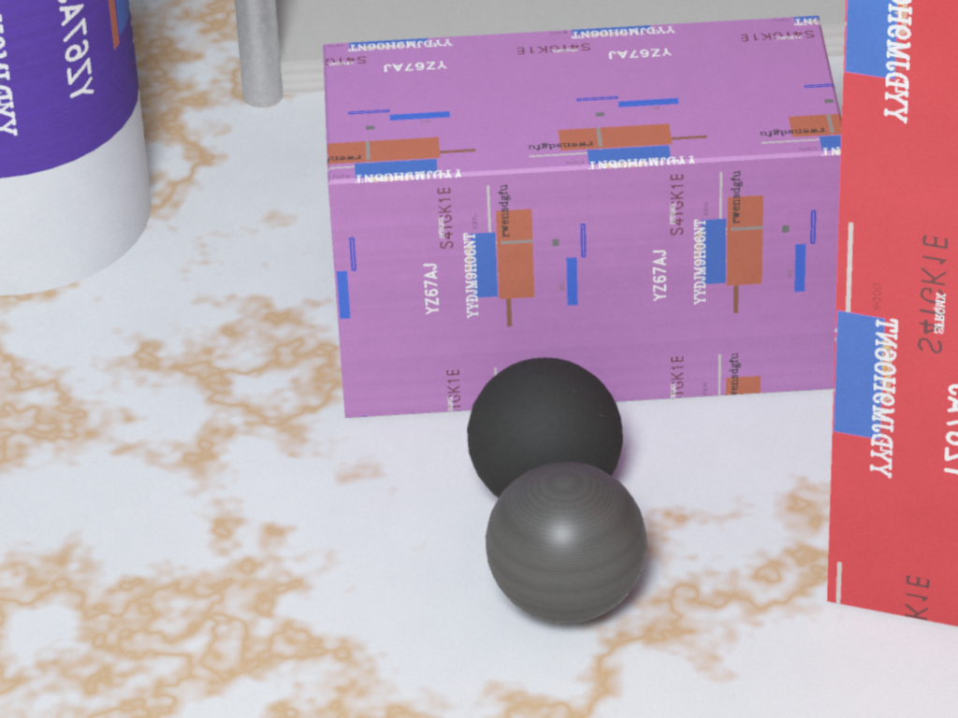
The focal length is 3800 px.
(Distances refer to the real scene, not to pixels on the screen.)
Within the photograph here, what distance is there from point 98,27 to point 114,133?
36 millimetres

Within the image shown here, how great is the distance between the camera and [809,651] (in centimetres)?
93.3

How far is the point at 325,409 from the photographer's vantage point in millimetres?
1012

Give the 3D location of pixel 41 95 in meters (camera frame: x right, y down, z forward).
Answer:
(-0.117, -0.071, 1.018)

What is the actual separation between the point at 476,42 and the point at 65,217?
12.8 centimetres

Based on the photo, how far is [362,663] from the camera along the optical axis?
3.066ft

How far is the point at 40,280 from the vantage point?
105.4 cm

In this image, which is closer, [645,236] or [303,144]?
[645,236]

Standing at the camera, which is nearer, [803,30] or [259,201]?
[803,30]

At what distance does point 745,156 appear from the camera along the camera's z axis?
3.157ft

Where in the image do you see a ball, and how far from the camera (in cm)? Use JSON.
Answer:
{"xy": [542, 422], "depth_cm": 95.0}

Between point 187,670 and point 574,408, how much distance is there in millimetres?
117

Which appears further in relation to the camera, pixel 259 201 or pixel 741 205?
pixel 259 201

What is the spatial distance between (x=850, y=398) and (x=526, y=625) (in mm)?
104

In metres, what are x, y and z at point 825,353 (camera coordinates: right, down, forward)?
(0.091, -0.001, 1.003)

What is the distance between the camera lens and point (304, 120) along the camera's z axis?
1.117 metres

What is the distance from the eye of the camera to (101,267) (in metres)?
1.063

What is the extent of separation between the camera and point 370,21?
113.6cm
